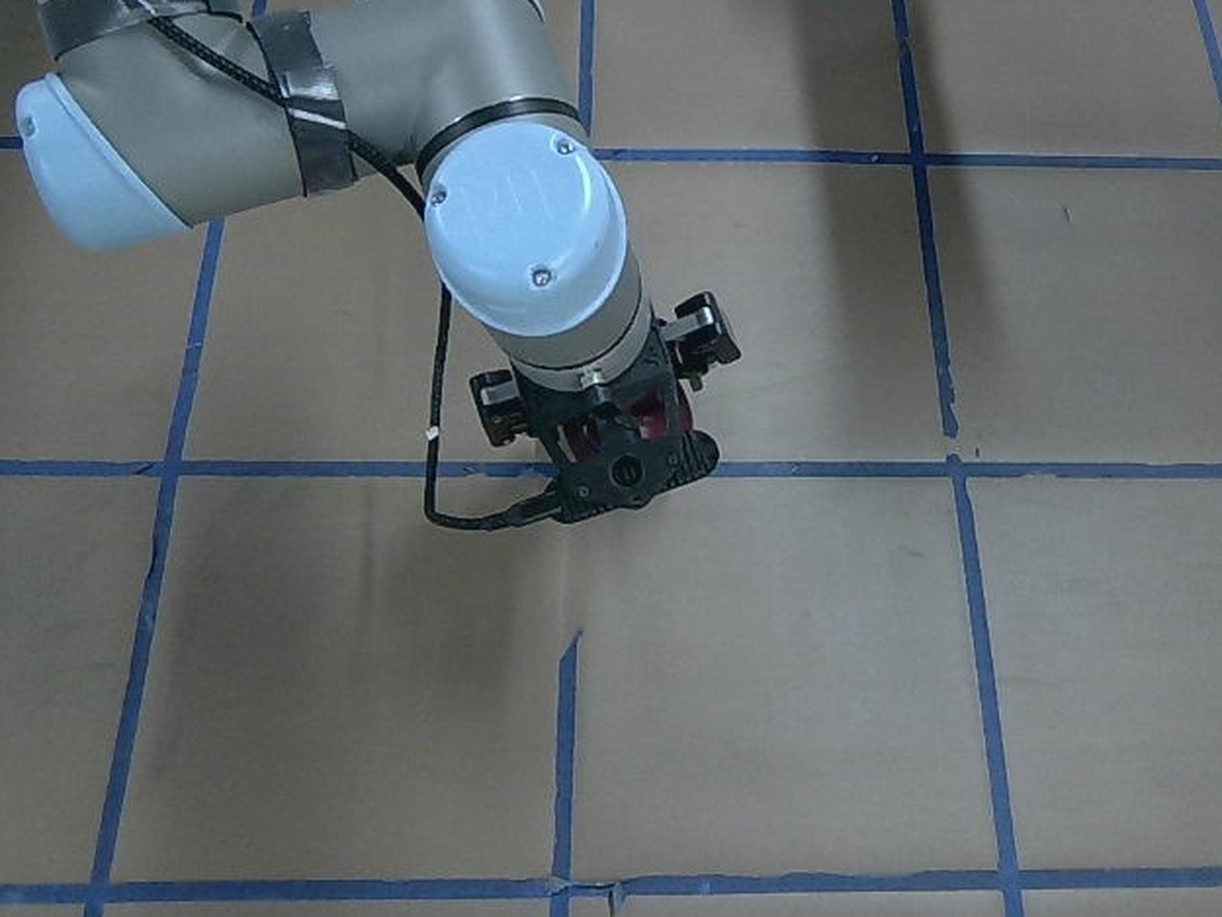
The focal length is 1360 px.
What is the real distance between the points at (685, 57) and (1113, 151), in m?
0.32
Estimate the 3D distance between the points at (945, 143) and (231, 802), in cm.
62.8
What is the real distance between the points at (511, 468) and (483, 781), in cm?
18.4
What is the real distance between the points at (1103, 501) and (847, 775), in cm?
23.9
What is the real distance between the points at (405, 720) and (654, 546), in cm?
17.4
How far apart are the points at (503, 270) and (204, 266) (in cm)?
46.5
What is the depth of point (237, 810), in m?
0.74
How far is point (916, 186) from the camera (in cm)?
97.5
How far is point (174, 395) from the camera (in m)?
0.86
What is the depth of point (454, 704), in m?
0.78
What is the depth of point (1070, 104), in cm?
101.0
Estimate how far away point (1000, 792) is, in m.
0.77
